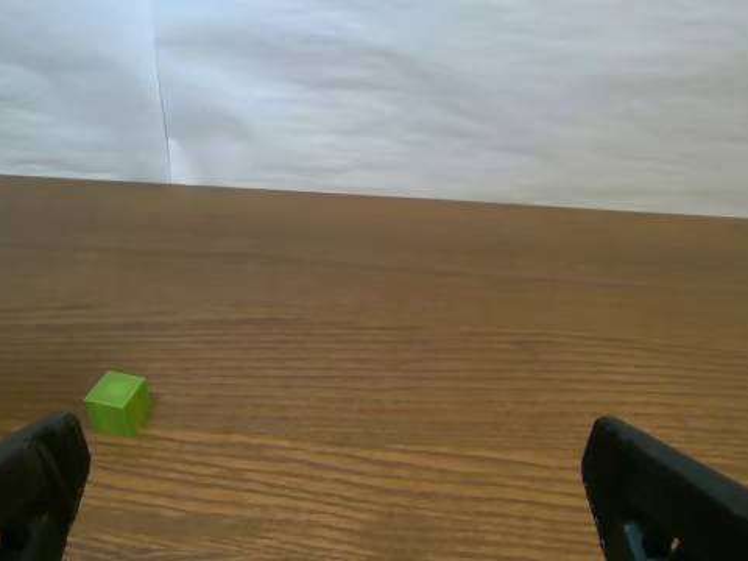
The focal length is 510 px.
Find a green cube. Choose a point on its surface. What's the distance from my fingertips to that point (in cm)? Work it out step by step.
Where the fingertips would meet: pixel (337, 436), depth ≈ 9.8 cm
Green cube: pixel (117, 401), depth ≈ 29.8 cm
Forward = object depth - fingertip depth = 29.8 - 9.8 = 20.0 cm
Right of the fingertips ≈ -12.8 cm
Down from the fingertips ≈ 3.9 cm
Straight-line distance = √(forward² + right² + down²) = √(20.0² + (-12.8)² + 3.9²) = 24.1 cm
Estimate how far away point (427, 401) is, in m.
0.345
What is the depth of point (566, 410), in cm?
34.2
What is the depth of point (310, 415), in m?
0.330
